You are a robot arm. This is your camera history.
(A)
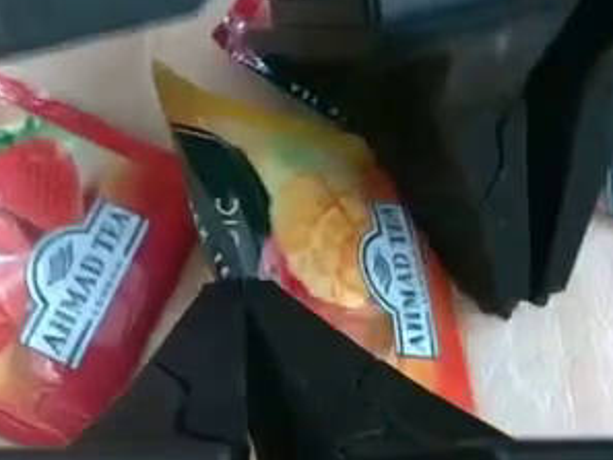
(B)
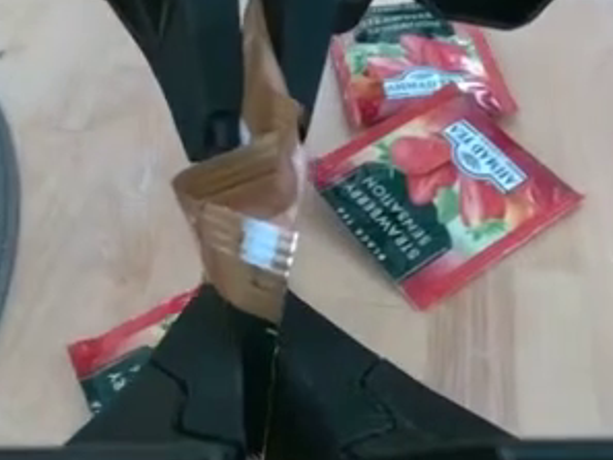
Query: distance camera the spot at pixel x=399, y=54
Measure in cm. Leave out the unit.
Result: 29.4
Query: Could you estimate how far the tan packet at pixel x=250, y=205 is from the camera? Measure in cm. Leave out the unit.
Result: 9.8
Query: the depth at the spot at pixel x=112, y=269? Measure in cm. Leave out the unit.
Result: 23.3
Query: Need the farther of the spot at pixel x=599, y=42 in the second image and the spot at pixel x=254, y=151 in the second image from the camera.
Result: spot at pixel x=599, y=42 in the second image
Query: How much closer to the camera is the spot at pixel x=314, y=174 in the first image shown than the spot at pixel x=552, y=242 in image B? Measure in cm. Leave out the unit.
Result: 10.9
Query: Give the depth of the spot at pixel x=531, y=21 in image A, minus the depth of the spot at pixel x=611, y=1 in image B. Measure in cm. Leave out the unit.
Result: -21.8
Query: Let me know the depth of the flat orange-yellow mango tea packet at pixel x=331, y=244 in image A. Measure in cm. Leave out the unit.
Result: 13.6
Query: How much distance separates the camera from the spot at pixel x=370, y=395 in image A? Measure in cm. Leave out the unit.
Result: 7.1
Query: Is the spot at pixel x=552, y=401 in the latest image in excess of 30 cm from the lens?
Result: No
